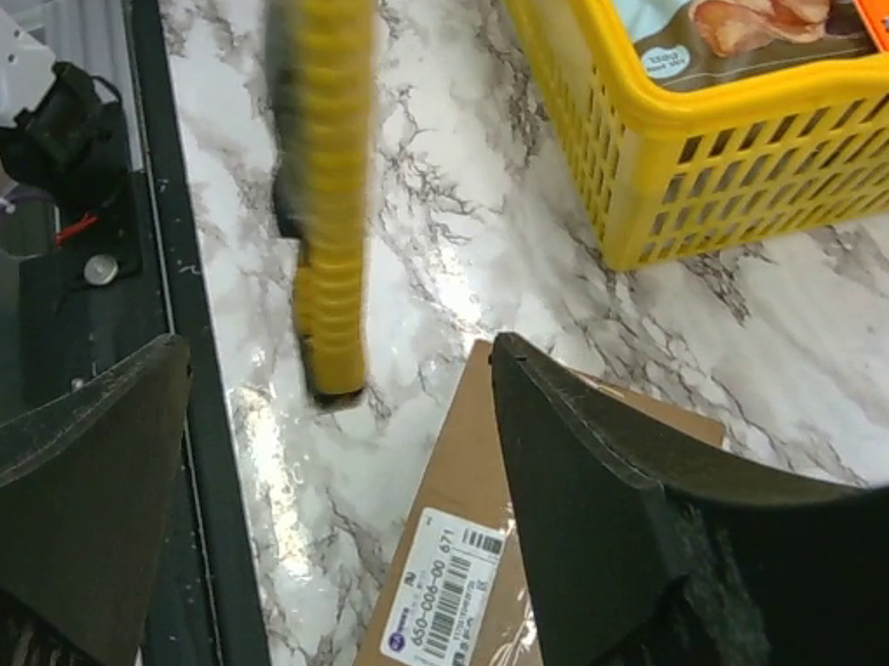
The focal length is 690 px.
In the frame, are the gripper jaws left or right of the yellow basket seen at (802, 147)?
=> Left.
Would moving the gripper ahead by 40 centimeters carry its fingertips past the yellow basket seen at (802, 147)? (yes/no)
=> Yes.
